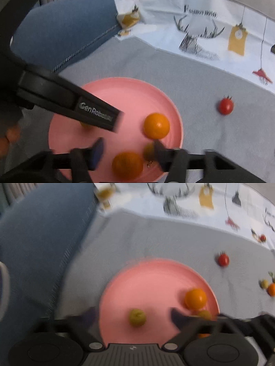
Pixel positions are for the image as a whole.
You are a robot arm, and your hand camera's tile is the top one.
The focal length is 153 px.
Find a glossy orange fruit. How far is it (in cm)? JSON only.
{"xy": [156, 125], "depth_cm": 20.6}
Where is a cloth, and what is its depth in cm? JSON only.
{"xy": [199, 13], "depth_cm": 39.6}
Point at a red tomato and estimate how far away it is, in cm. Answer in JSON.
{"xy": [225, 106], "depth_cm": 24.6}
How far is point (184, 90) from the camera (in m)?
0.29
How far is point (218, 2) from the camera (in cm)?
34.0
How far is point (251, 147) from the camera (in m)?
0.20
